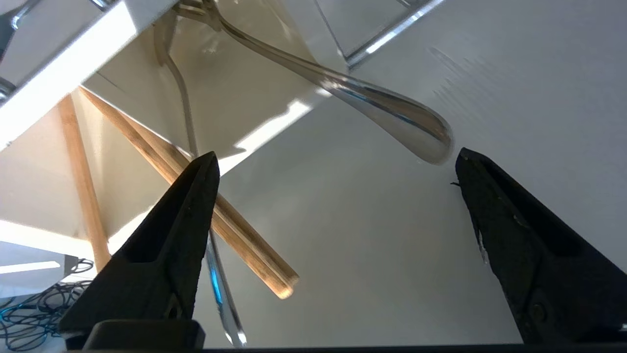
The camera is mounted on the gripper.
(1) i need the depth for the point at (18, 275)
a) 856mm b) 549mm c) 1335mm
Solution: b) 549mm
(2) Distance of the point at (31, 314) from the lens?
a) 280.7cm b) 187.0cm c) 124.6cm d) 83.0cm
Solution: d) 83.0cm
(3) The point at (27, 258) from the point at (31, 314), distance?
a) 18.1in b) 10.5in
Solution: a) 18.1in
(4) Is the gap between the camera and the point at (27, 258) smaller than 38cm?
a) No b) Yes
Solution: a) No
